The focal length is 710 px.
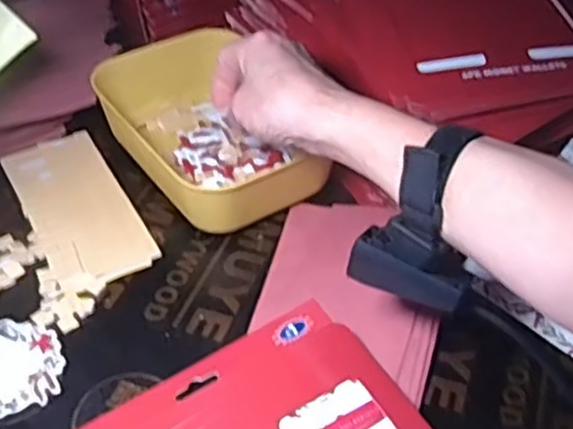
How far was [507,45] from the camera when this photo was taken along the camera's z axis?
1.931 feet

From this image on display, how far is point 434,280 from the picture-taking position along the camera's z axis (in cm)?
39.3

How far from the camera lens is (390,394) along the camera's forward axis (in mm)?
424

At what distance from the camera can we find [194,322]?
490mm

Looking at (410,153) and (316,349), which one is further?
(316,349)

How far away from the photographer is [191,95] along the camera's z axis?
25.63 inches

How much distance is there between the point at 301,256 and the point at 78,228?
16.8 cm

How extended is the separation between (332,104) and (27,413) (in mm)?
261

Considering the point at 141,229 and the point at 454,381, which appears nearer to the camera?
the point at 454,381

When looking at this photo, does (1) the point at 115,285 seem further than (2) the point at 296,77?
Yes

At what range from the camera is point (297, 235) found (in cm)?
54.4

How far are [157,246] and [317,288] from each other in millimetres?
124

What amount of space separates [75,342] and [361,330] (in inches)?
7.38

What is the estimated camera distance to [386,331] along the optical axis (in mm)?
464

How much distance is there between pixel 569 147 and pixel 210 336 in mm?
322

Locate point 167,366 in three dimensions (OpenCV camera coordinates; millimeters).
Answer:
(-76, 98, 464)

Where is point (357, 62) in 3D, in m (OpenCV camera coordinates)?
(0.057, -0.122, 0.574)

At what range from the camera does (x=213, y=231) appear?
1.770ft

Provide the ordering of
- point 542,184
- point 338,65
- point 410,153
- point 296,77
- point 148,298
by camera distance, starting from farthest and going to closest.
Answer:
point 338,65, point 148,298, point 296,77, point 410,153, point 542,184

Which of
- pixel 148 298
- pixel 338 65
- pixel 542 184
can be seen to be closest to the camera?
pixel 542 184

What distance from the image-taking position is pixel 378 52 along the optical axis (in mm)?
579

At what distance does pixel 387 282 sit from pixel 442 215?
5.5cm

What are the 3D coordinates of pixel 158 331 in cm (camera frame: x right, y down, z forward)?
(-8.5, 7.9, 48.5)
